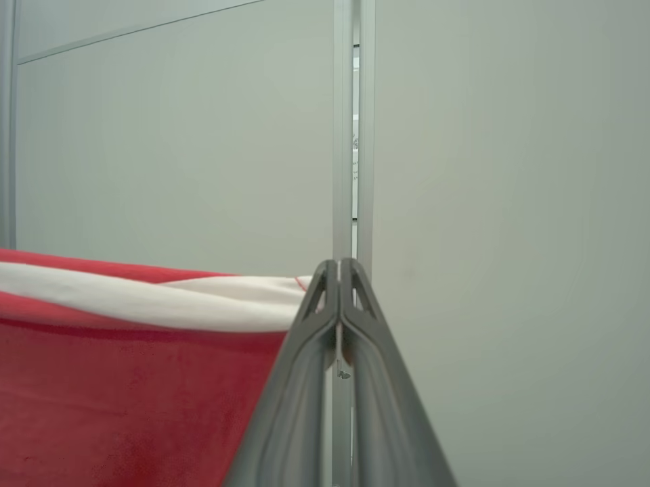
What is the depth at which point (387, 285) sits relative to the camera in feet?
2.066

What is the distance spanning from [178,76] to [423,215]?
22.77 inches

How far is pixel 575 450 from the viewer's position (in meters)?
0.552

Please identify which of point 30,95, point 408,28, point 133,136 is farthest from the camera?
point 30,95

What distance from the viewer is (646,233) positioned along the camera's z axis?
50.9cm

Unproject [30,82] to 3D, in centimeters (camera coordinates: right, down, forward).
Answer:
(-75.0, -41.2, 82.2)

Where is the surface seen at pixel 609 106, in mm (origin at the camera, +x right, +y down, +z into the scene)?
(450, -217, 505)

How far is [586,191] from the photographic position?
1.734 feet

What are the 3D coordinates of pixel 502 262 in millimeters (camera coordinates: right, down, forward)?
(308, 34, 574)

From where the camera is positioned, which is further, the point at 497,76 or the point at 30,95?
the point at 30,95

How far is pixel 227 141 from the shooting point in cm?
66.8

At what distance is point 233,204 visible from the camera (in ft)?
2.210

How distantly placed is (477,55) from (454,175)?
0.204 meters

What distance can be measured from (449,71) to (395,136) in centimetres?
13.9

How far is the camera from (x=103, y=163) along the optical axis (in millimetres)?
763

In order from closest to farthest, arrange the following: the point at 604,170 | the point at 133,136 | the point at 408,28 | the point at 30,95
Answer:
the point at 604,170, the point at 408,28, the point at 133,136, the point at 30,95

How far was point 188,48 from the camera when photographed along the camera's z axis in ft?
2.241

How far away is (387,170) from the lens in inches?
23.95

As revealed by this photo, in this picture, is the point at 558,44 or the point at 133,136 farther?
the point at 133,136

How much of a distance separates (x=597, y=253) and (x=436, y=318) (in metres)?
0.283

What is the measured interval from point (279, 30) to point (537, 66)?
1.499ft

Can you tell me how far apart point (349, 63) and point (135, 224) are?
22.36 inches
